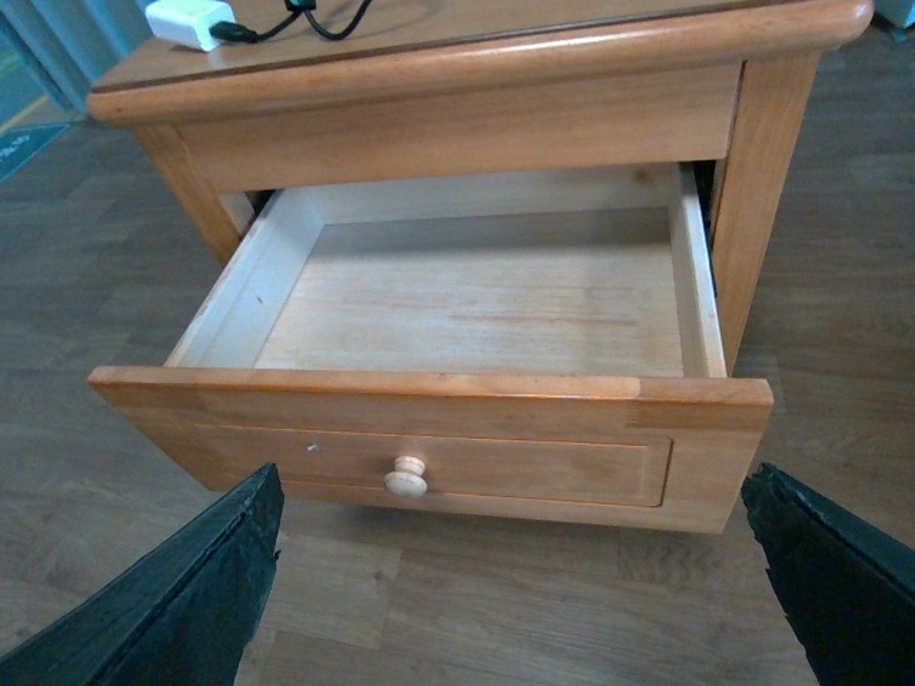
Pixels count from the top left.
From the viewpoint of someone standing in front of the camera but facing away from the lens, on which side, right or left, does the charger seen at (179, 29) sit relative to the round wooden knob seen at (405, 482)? left
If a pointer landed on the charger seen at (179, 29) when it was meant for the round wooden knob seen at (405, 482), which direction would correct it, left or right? right
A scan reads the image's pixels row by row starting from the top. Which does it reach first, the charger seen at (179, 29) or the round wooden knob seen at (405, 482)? the charger
